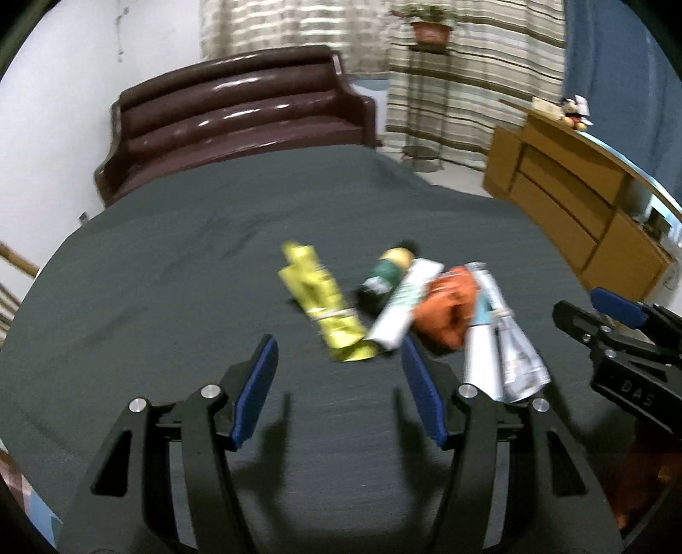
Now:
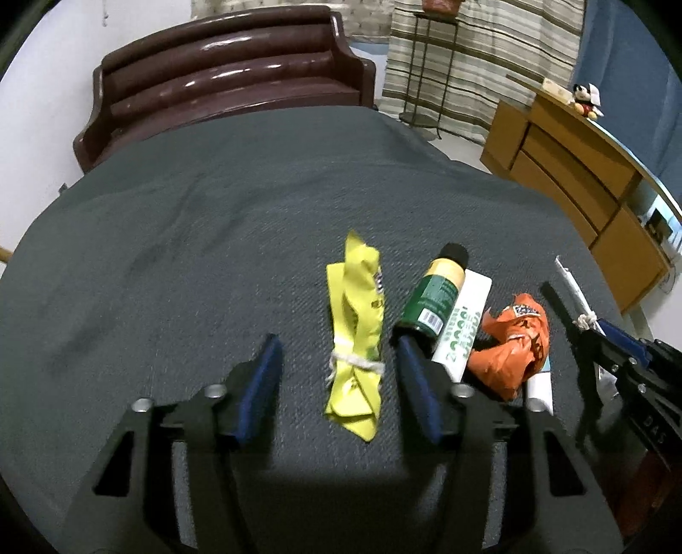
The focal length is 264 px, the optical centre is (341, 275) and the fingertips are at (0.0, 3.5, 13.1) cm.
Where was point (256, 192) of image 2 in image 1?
[259, 218]
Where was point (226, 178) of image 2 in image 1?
[236, 208]
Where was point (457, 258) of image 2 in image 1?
[408, 247]
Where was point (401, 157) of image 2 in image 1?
[381, 186]
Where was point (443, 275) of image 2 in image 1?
[389, 260]
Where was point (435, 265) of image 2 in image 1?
[388, 253]
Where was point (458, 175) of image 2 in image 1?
[428, 195]
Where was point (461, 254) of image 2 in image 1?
[413, 245]
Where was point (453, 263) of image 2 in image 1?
[404, 250]
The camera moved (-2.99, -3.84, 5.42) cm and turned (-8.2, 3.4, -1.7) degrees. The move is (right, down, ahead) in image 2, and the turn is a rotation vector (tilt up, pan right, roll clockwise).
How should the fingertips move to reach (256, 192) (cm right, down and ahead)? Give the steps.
In image 1: (259, 218)
Lens distortion: too large to triangulate
Estimated depth ≈ 20.2 cm
Right of the camera ≈ -7.0 cm
Down from the camera ≈ -6.8 cm
From the fingertips = (right, down, depth) − fingertips = (-7.0, -6.8, 20.2) − (0.0, 3.5, 13.1) = (-7.0, -10.3, 7.1) cm
Between the fingers? no
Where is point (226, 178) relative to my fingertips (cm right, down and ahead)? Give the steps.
In image 1: (236, 208)
Lens distortion: too large to triangulate
Estimated depth ≈ 21.6 cm
Right of the camera ≈ -10.6 cm
Down from the camera ≈ -9.0 cm
From the fingertips = (right, down, depth) − fingertips = (-10.6, -9.0, 21.6) − (0.0, 3.5, 13.1) = (-10.6, -12.5, 8.5) cm
Between the fingers? no
